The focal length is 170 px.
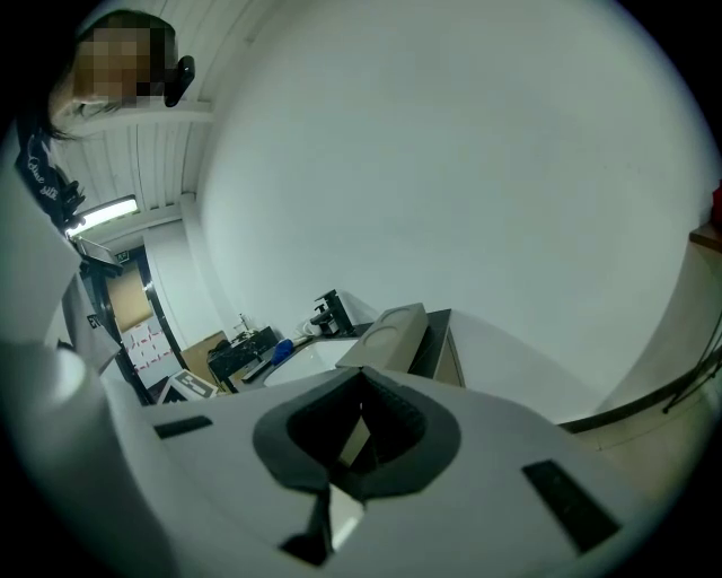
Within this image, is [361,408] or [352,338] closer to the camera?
[361,408]

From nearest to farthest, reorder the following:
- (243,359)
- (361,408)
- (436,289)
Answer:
(361,408)
(436,289)
(243,359)

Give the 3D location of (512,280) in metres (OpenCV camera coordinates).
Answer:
(0.389, -0.015, 0.352)

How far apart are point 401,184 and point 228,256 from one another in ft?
5.172

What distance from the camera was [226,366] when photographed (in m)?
0.878

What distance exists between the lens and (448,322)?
421mm

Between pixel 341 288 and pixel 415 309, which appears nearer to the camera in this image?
pixel 415 309

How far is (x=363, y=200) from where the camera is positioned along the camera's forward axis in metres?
0.501

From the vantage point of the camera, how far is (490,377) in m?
0.456

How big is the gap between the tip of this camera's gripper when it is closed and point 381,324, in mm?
325

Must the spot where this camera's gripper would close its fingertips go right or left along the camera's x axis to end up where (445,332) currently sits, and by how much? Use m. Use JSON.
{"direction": "right", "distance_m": 0.213}

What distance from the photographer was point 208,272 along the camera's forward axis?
5.533 feet

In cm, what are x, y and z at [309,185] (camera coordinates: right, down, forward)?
(-19.9, -39.1, 59.0)

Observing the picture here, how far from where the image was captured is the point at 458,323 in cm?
46.9

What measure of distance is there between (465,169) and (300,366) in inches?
34.26

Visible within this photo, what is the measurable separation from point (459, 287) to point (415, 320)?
0.170 metres

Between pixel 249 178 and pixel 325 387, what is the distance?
1172 millimetres

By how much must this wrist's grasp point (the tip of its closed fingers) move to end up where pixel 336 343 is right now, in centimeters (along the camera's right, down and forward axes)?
(-9.1, 17.8, 55.5)

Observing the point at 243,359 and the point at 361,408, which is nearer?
the point at 361,408

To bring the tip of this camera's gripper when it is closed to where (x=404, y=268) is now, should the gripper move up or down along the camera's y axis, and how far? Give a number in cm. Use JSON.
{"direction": "up", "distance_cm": 10.9}

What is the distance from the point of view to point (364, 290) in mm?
621

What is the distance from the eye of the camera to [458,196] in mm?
362

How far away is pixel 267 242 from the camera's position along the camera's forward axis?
33.93 inches

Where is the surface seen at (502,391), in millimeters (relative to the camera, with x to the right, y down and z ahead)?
(501, 371, 442)

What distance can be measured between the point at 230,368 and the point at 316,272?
0.910m

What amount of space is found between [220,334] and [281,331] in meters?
1.537

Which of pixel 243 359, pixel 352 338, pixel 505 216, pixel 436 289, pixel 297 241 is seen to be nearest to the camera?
pixel 505 216
